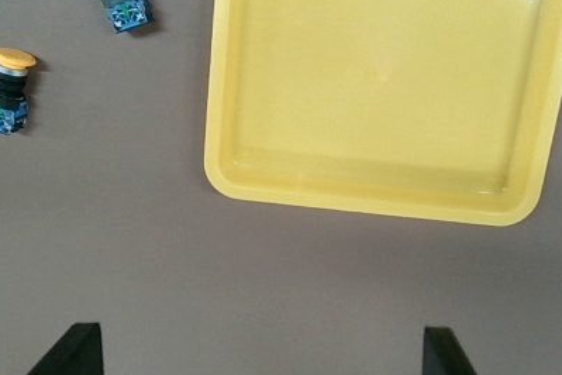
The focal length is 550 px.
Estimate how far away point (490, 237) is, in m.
0.58
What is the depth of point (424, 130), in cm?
55.1
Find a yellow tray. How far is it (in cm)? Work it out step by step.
Pixel: (390, 65)
Opposite edges: (212, 53), (561, 91)
Span in pixels = √((561 - 212)² + (91 - 53)²) = 351 px
True span ≈ 33.1 cm
Depth = focal length · true span / span in pixels = 550 · 33.1 / 351 = 51.9 cm
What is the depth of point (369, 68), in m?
0.54
